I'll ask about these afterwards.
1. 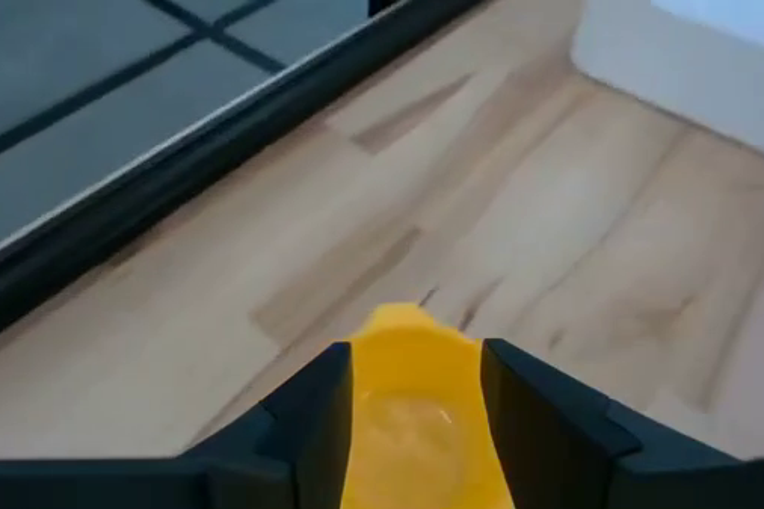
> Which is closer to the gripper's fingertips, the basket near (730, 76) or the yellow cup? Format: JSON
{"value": "yellow cup"}
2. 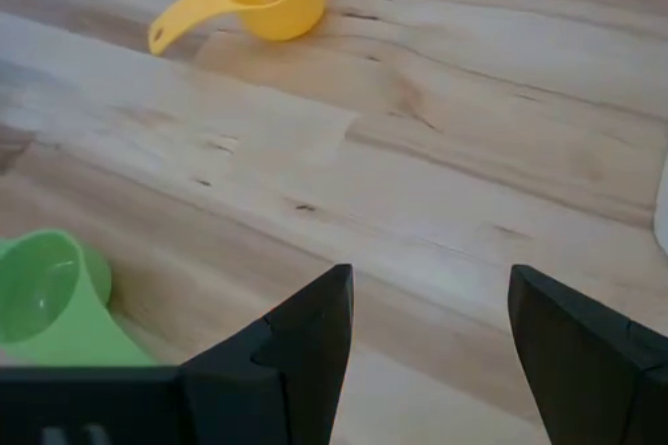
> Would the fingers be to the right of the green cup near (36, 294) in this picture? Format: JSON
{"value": true}
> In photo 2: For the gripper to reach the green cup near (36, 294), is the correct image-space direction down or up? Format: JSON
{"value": "down"}
